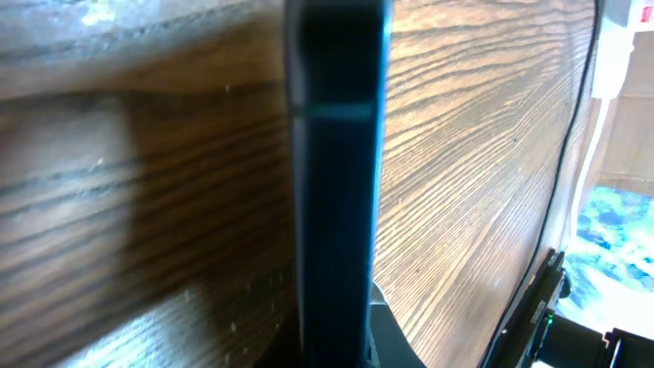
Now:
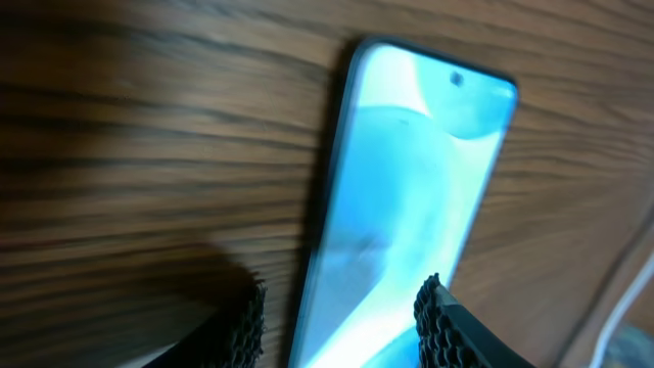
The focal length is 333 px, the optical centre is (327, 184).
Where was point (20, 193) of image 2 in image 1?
out of view
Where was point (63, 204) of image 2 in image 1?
out of view
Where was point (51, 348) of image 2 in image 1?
out of view
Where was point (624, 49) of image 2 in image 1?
out of view
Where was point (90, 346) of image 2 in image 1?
out of view
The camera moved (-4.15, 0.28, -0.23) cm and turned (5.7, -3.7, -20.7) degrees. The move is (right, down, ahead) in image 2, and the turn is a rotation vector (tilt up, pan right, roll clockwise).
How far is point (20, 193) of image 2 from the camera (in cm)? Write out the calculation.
In image 1: out of view, so can't triangulate
Depth by eye ≈ 5.3 cm
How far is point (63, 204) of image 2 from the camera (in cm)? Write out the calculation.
In image 1: out of view, so can't triangulate
Depth by eye ≈ 5.6 cm
